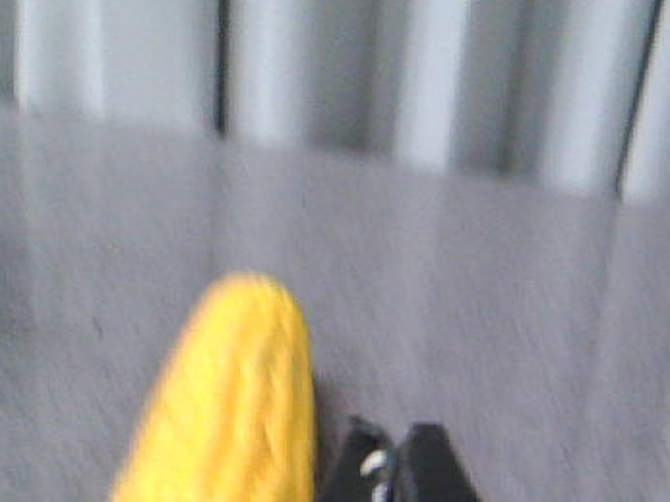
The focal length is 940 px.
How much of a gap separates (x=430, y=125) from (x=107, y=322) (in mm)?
356

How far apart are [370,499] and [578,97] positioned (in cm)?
62.1

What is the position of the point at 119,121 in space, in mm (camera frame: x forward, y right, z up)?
(717, -160, 97)

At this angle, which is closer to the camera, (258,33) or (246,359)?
(246,359)

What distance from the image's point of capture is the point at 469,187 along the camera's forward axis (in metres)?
0.657

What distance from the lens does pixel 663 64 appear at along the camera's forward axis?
2.142 feet

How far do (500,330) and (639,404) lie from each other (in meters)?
0.077

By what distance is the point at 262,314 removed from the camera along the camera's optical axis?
0.316 meters

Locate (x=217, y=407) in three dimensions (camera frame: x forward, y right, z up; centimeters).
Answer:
(25.2, -3.0, -4.1)

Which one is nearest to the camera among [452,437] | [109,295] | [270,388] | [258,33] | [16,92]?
[270,388]

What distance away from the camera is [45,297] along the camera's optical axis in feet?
1.386

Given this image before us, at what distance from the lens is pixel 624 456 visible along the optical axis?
342mm

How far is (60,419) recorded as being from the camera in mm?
332

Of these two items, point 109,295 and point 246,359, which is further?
point 109,295

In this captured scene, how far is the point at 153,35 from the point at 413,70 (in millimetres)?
189

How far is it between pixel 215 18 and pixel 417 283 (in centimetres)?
31.4

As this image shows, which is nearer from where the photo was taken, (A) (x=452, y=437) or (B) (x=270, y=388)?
(B) (x=270, y=388)

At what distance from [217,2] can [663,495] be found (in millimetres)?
499

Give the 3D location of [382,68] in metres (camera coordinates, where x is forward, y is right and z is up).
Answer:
(0.711, 0.036, 0.137)

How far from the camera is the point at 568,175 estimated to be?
0.693 metres

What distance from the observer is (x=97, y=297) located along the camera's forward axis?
0.428 meters

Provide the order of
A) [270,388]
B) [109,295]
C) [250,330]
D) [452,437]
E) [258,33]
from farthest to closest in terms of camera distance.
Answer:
1. [258,33]
2. [109,295]
3. [452,437]
4. [250,330]
5. [270,388]

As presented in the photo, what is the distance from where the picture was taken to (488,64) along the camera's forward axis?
0.679m
